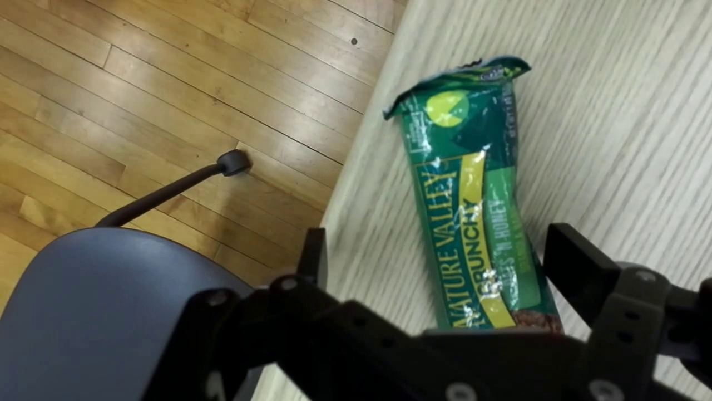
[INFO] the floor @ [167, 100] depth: 0.84 meters
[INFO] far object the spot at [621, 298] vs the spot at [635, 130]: The spot at [635, 130]
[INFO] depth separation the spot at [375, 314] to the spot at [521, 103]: 0.08 meters
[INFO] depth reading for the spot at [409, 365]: 0.08 meters
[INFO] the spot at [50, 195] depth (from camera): 0.90 meters
